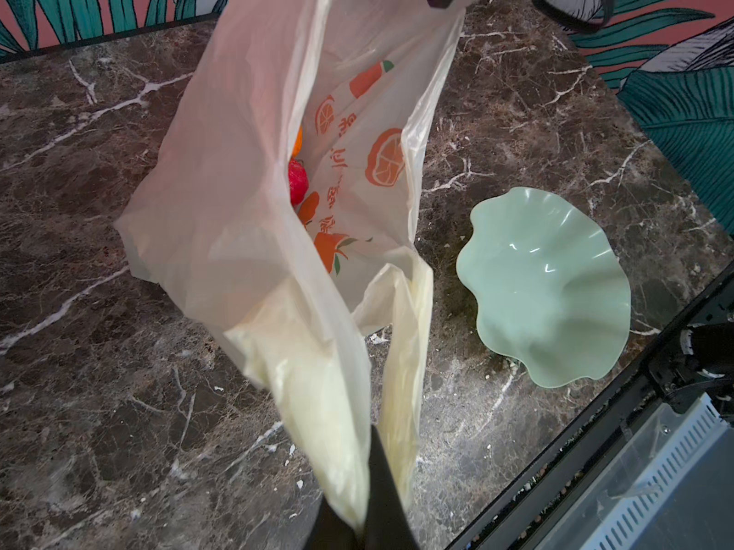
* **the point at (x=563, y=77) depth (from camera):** 0.577 m.
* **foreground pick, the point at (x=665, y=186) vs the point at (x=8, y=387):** The point at (x=8, y=387).
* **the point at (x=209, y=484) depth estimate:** 0.295 m.
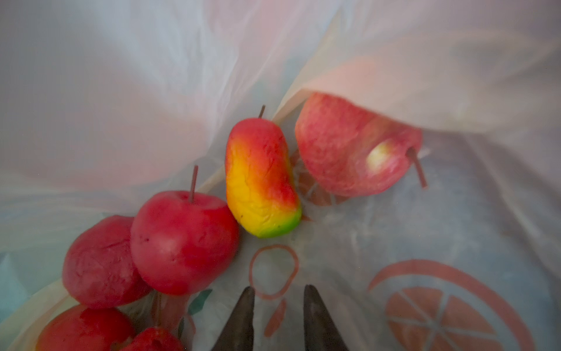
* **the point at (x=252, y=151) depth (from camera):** 0.113 m.
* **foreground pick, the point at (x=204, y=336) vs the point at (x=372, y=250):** The point at (x=372, y=250).
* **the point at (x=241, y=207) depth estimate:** 0.113 m.
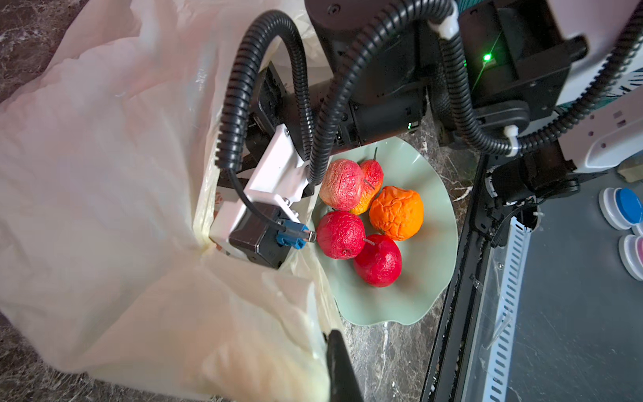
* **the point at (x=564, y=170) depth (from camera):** 0.336 m.
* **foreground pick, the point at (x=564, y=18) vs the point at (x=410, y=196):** The point at (x=564, y=18).
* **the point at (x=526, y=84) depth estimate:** 0.129 m.
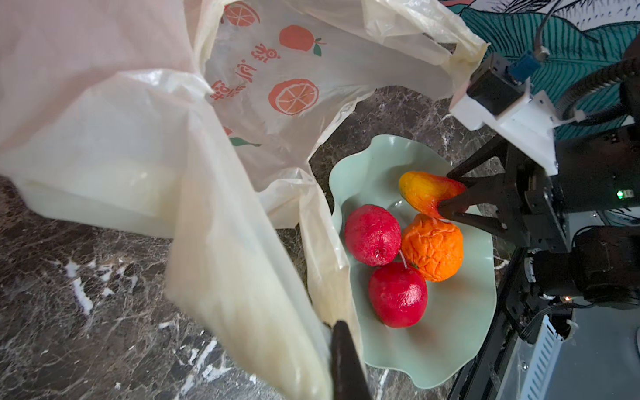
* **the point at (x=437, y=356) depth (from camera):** 0.290 m.
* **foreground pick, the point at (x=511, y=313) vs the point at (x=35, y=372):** The point at (x=35, y=372).
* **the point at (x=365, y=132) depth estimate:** 0.386 m.
